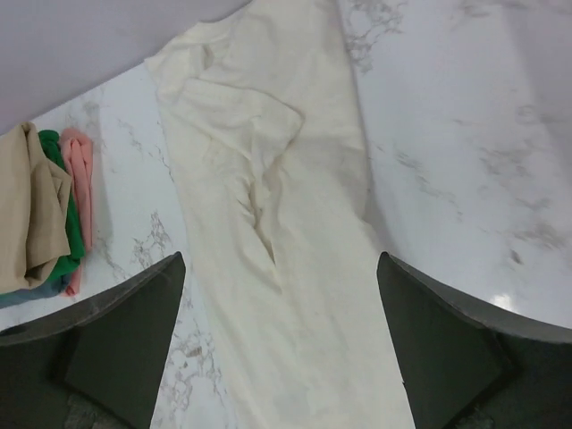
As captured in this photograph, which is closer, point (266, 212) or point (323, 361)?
point (323, 361)

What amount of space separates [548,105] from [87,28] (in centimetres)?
50.3

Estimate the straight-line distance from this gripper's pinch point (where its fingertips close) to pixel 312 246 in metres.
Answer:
0.23

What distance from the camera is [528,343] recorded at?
0.06 metres

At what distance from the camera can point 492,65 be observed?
314 mm

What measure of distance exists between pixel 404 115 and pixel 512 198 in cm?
12.3

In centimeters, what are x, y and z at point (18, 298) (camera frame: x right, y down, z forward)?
(-40.1, 12.5, 52.1)

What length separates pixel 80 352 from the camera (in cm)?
7.4

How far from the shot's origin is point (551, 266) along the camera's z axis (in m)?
0.28

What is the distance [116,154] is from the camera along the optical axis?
0.51 meters

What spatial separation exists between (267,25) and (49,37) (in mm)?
272

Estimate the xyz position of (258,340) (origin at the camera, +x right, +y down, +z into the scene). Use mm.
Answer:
(-28, 138, 387)

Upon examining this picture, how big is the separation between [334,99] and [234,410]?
1.193 ft

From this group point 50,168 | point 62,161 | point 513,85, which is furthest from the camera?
point 62,161

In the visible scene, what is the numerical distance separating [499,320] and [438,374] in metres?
0.02

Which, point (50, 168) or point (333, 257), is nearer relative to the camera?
point (333, 257)

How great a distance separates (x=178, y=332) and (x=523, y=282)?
1.228 feet

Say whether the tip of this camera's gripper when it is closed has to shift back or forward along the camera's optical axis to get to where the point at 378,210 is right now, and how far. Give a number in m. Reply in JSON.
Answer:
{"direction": "forward", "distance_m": 0.197}

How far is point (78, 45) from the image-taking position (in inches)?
17.64

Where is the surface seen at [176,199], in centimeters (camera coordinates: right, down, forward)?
(-14.0, -2.0, 45.5)

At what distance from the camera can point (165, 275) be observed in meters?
0.13

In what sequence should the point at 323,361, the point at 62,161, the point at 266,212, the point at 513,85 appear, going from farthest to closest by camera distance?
the point at 62,161, the point at 266,212, the point at 323,361, the point at 513,85

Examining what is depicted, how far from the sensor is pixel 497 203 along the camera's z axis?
11.95 inches

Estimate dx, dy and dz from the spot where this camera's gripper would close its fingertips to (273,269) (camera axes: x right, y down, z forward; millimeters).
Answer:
(-11, 39, 239)

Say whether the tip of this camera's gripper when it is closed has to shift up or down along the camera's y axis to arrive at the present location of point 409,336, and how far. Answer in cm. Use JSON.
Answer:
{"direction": "down", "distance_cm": 1.9}

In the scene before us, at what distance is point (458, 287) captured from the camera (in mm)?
311

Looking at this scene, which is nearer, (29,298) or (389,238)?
(389,238)
